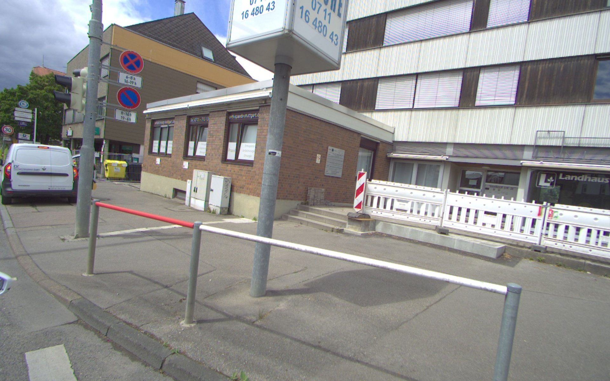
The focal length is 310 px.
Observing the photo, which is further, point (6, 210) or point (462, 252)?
point (6, 210)

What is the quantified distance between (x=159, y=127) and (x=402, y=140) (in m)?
12.2

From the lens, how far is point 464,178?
1542 cm

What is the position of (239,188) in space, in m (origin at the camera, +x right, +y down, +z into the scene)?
(-2.30, -0.35, 10.74)

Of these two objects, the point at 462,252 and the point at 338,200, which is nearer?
the point at 462,252

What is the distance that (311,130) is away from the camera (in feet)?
35.6

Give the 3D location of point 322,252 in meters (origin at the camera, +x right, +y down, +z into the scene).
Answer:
(0.33, 1.05, 6.41)

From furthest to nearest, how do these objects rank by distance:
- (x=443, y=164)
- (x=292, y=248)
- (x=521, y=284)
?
(x=443, y=164) > (x=292, y=248) > (x=521, y=284)

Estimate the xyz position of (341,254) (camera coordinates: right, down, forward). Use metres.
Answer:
(0.72, 1.08, 6.34)

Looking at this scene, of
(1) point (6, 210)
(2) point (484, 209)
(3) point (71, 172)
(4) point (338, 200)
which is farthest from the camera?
(4) point (338, 200)

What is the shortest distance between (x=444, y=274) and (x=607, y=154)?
934 centimetres

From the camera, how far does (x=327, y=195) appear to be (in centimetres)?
1193

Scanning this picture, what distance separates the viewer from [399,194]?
8.80 meters

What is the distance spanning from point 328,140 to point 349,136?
1.26 m

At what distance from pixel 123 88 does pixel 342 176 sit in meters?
8.05

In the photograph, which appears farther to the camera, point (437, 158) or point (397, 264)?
point (437, 158)

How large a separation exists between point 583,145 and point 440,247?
737cm

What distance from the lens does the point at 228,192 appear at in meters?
10.9

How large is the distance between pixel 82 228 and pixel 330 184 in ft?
26.2

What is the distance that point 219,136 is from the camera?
1171 cm

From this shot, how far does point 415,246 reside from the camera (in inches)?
302

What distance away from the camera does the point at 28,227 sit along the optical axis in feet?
21.6

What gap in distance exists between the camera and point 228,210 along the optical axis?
11069 mm
